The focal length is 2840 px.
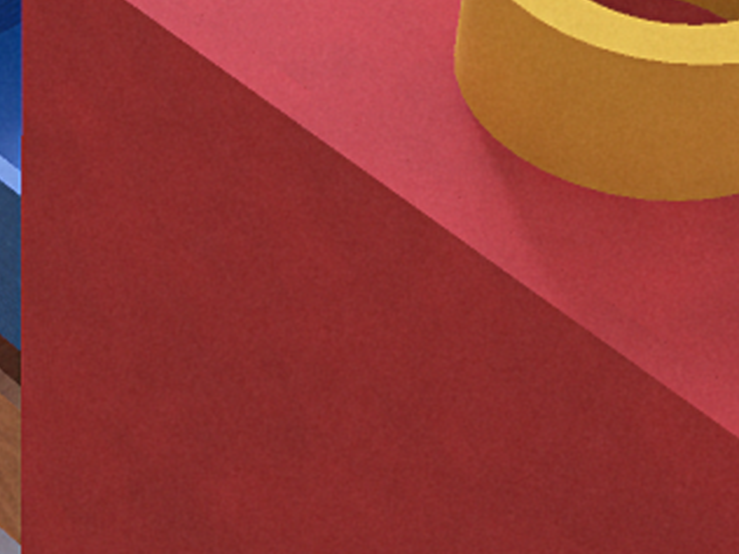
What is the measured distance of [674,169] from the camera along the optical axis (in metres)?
0.774

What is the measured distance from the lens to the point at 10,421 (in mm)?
1049

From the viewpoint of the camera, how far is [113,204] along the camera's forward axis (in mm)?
884

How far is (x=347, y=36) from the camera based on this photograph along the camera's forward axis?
82.2 centimetres

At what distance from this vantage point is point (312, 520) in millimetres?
884

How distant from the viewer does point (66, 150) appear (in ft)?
2.917

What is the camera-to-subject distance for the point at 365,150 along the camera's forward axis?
0.786 meters

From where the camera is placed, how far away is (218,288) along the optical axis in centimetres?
86.2
